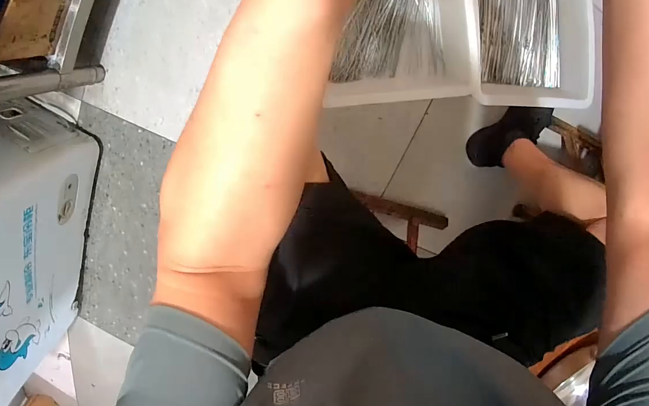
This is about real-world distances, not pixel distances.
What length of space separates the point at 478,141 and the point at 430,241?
0.836 ft

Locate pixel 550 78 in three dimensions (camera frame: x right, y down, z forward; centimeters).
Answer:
(53.1, -28.1, 66.3)

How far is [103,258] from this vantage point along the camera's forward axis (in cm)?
89.4

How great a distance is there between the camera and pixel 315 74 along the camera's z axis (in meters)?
0.17

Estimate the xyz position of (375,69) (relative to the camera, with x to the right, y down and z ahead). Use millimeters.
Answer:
(108, -275, 691)

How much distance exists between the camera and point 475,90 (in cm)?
59.5

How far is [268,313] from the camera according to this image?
0.36 m

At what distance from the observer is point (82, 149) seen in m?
0.67

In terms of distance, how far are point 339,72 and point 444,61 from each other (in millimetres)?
227

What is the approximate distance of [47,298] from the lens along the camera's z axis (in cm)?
69.9

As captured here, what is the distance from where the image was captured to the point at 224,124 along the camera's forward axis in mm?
166

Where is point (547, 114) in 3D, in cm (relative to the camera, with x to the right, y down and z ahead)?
(52.0, -19.8, 68.3)

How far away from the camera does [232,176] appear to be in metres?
0.18

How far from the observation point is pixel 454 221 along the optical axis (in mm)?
818

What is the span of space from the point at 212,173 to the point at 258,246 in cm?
6.9
